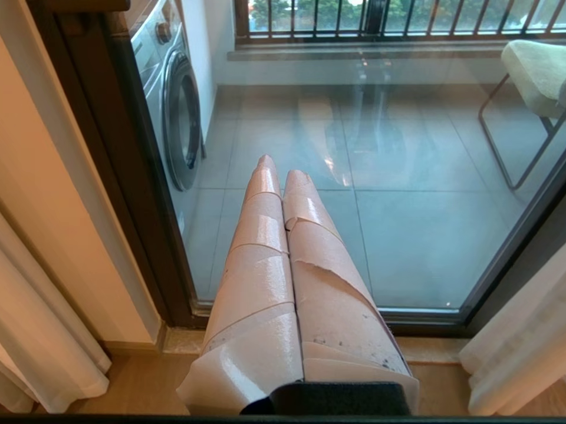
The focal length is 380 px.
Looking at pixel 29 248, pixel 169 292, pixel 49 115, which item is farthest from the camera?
pixel 169 292

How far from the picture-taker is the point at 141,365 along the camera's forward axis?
1.204 meters

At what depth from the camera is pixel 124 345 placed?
120.0 centimetres

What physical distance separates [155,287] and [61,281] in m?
0.266

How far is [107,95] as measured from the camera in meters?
0.658

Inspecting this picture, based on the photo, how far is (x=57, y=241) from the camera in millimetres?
817

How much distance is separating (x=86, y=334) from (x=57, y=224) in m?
0.431

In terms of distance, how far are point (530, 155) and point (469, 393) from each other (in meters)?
0.752

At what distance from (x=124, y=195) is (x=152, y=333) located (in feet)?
1.784

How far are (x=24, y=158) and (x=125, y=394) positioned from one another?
0.840 m

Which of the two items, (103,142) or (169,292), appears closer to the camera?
(103,142)

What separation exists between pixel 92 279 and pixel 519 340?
1070 mm

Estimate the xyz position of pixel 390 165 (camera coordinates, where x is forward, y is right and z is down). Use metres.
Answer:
(0.900, 0.243, -0.105)

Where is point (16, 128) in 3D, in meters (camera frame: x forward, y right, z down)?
(0.603, -0.452, -0.143)

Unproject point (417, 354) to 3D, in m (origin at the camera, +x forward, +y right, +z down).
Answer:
(1.252, 0.428, 0.461)

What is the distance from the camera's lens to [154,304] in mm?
1177

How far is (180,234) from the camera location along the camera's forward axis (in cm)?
98.8

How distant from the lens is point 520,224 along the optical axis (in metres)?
0.971

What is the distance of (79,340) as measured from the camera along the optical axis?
1013 mm

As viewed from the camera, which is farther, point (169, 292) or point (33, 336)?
point (169, 292)

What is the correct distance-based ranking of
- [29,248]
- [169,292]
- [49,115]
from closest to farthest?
[49,115]
[29,248]
[169,292]

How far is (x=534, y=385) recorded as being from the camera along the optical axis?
96.1 cm

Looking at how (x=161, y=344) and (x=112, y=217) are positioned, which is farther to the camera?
(x=161, y=344)
